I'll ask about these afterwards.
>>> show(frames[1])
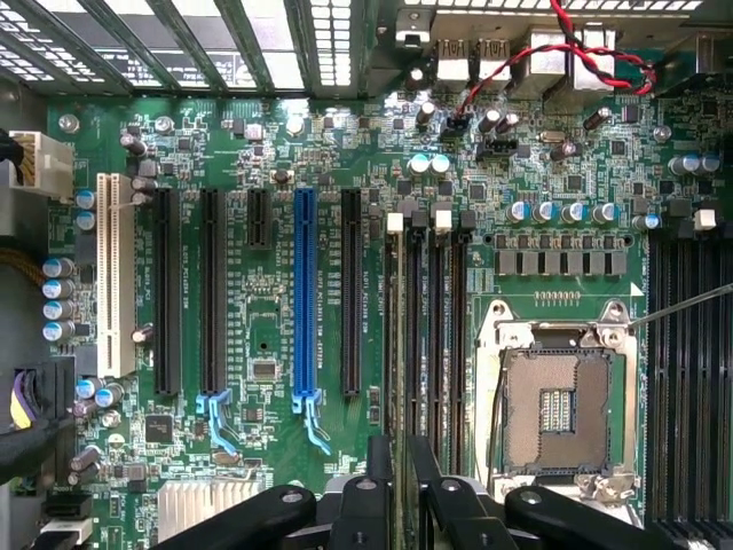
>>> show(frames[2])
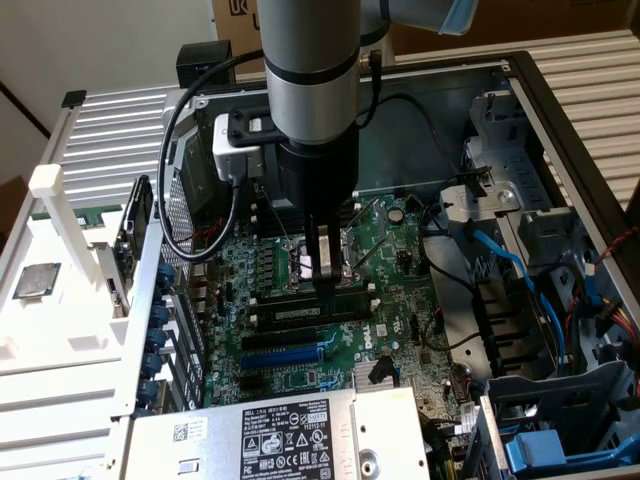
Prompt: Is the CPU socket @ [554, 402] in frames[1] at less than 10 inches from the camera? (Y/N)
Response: Y

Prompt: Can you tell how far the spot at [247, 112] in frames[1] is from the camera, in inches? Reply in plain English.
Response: 8.0 inches or so.

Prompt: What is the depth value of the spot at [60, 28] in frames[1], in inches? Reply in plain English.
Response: Approximately 5.8 inches.

